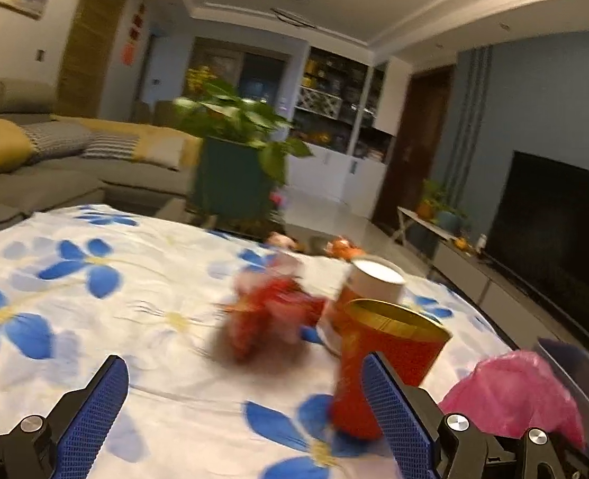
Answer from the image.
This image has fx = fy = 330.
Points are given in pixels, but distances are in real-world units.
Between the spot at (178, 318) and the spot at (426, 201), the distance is 2.85m.
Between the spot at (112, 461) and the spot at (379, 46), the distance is 5.05m.
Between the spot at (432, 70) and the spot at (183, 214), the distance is 3.86m.
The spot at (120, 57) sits 2.81m from the camera.
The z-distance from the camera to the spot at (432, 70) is 3.43m.
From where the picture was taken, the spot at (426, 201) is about 2.74m away.
